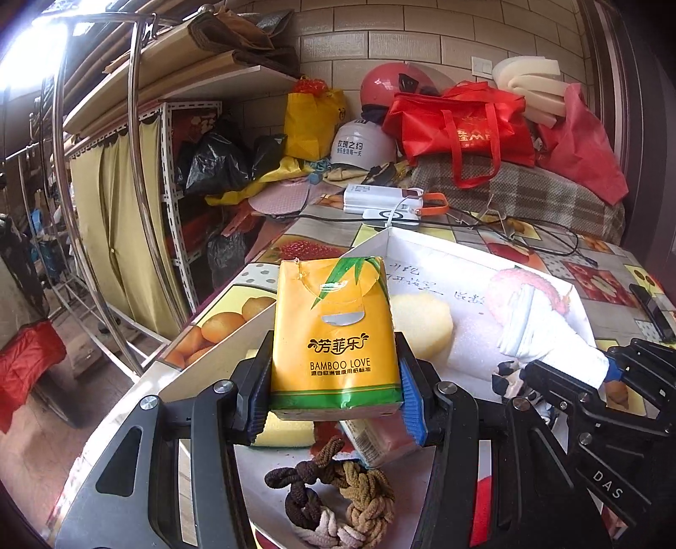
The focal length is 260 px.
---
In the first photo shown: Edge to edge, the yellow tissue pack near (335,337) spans 0.048 m.
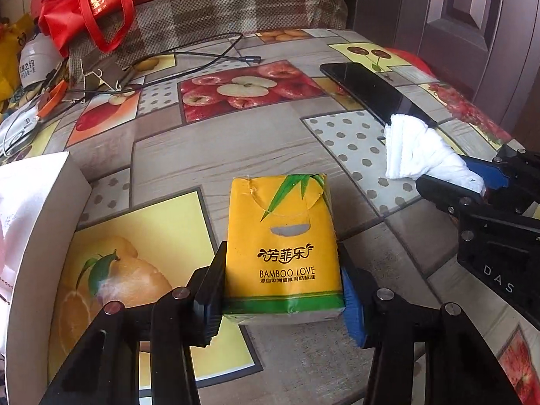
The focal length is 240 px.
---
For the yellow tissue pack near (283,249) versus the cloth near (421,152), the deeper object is the cloth.
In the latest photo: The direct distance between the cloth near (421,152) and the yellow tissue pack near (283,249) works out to 0.118 m.
